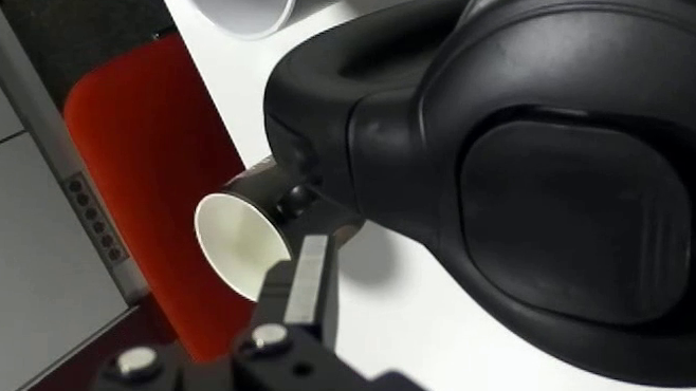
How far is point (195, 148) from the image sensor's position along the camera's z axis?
2.301ft

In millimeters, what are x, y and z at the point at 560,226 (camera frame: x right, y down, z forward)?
(51, 7, 170)

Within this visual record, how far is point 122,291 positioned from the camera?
2.22 m

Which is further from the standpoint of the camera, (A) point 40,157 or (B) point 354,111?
(A) point 40,157

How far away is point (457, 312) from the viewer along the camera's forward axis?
53.3 centimetres

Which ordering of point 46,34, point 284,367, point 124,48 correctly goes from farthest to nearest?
point 46,34, point 124,48, point 284,367

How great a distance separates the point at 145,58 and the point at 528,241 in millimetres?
576

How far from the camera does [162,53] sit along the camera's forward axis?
68.9 centimetres

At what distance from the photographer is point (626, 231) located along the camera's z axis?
0.526ft

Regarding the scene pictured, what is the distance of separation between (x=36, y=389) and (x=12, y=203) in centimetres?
50.1

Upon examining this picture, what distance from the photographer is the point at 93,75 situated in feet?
2.21

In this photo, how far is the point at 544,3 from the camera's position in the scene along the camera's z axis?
157mm

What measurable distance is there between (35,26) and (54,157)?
366 mm

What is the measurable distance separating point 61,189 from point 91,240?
170mm

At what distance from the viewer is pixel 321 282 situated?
141 mm

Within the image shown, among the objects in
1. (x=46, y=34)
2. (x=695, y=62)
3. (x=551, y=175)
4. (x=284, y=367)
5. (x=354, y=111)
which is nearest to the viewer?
(x=284, y=367)

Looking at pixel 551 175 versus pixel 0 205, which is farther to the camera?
pixel 0 205

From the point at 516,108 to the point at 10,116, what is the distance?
210.7 centimetres

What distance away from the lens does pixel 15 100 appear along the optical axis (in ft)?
6.72

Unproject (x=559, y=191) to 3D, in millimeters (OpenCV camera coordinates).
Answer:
(49, -1, 166)

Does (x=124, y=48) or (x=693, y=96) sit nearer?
(x=693, y=96)

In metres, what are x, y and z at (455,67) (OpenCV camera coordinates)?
(0.027, -0.032, 0.176)

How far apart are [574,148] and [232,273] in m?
0.40
